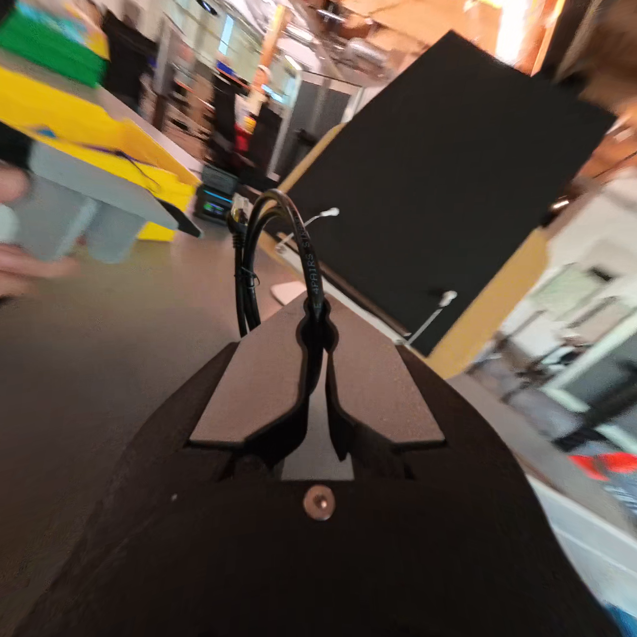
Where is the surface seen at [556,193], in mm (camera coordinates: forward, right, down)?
(340, 302, -159)

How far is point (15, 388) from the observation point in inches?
6.81

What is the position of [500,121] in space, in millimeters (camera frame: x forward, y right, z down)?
(376, 256, -276)

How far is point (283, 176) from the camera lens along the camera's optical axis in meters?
0.829

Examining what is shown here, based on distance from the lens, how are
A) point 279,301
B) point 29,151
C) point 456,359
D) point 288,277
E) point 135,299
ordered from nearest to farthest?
1. point 29,151
2. point 135,299
3. point 456,359
4. point 279,301
5. point 288,277

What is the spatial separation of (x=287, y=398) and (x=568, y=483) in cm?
64.2

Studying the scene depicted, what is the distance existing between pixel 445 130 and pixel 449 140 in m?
0.017

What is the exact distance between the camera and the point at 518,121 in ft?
1.232

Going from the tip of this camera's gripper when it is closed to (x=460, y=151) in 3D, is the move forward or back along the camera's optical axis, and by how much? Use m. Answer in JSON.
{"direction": "forward", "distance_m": 0.212}

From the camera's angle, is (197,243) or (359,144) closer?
(359,144)

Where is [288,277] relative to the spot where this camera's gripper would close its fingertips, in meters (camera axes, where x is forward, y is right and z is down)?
(0.365, -0.058, -0.065)

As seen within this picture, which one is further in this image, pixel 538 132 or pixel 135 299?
pixel 538 132

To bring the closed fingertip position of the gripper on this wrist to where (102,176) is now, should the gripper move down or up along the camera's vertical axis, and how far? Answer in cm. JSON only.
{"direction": "up", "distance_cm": 6.0}

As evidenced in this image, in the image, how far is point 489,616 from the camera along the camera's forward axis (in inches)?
1.49

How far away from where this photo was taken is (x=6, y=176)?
0.130 metres

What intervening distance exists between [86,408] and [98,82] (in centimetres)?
126.4

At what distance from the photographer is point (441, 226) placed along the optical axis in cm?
34.2

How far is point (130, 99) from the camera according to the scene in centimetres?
185.0

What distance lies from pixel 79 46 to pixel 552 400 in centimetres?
536.9

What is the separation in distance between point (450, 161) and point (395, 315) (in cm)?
22.8

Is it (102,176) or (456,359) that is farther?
(456,359)

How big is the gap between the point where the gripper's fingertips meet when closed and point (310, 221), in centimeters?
23.3

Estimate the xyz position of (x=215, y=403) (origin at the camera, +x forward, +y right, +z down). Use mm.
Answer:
(73, -28, 23)

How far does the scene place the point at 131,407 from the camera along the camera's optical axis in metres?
0.199

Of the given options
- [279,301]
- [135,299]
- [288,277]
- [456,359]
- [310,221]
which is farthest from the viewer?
[288,277]

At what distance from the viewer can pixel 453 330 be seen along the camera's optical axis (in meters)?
0.319

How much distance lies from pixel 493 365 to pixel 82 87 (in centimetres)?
433.1
